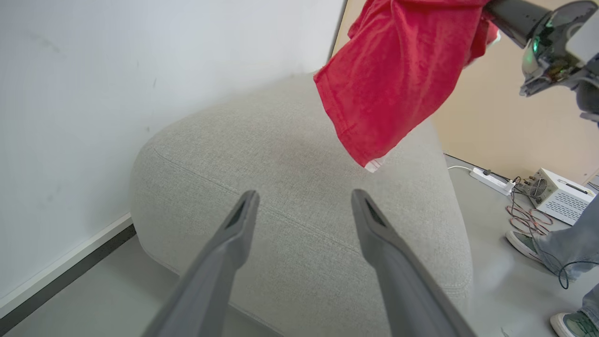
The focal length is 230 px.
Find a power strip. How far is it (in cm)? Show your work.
Location: (504, 187)
Opposite edges: (472, 170), (511, 189)
Apparent size = √((511 − 472)² + (189 − 170)²) = 43 px
Real size ≈ 21.2 cm
Distance = focal length × real size / apparent size = 230 × 21.2 / 43 = 113.4 cm
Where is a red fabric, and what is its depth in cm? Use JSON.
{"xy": [385, 81], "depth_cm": 23.2}
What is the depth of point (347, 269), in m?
0.278
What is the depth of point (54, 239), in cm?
39.0
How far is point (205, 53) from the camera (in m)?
0.541
